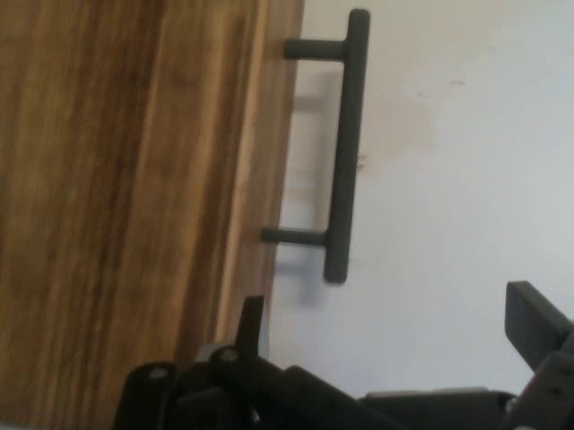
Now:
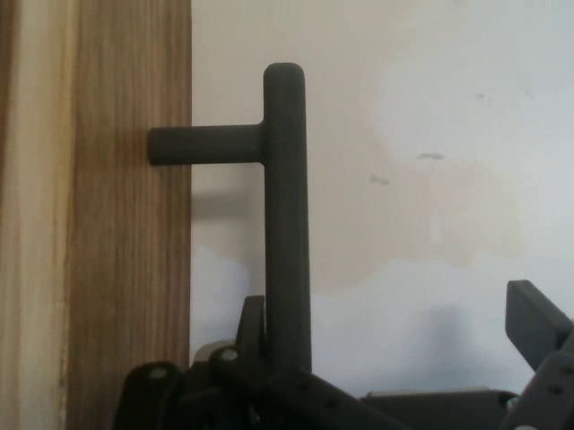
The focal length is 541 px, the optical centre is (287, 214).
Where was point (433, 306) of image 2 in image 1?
[446, 168]
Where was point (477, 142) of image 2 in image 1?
[484, 74]
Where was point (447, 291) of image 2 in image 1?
[456, 160]
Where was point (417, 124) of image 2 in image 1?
[448, 60]
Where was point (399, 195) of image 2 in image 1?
[432, 102]
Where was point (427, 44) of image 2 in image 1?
[460, 13]
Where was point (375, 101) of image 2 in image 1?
[424, 45]
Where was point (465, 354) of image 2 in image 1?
[462, 197]
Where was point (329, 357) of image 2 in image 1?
[379, 193]
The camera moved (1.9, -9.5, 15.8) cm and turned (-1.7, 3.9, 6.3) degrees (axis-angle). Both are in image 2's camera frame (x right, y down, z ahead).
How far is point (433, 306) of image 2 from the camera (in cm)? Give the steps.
Match in image 1: (446, 168)
Lens distortion: small
With the camera's turn undone = (446, 168) rotated by (1.7, -3.9, -6.3) degrees = (401, 138)
Disparity in y = 138 − 306 = -168 px
Pixels from centre = 138 − 214 = -76 px
Depth = (focal length × move down − pixels from centre × move ahead) ÷ disparity = (541 × (-9.5) − (-76) × 15.8) ÷ (-168) = (-5139.5 − (-1200.8)) ÷ (-168) = -3938.7 ÷ (-168) = 23.4 cm
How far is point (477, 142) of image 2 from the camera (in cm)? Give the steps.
Match in image 1: (484, 74)
Lens distortion: small
With the camera's turn undone = (484, 74) rotated by (1.7, -3.9, -6.3) degrees = (428, 41)
Disparity in y = 41 − 142 = -101 px
Pixels from centre = 41 − 214 = -173 px
Depth = (focal length × move down − pixels from centre × move ahead) ÷ disparity = (541 × (-9.5) − (-173) × 15.8) ÷ (-101) = (-5139.5 − (-2733.4)) ÷ (-101) = -2406.1 ÷ (-101) = 23.8 cm
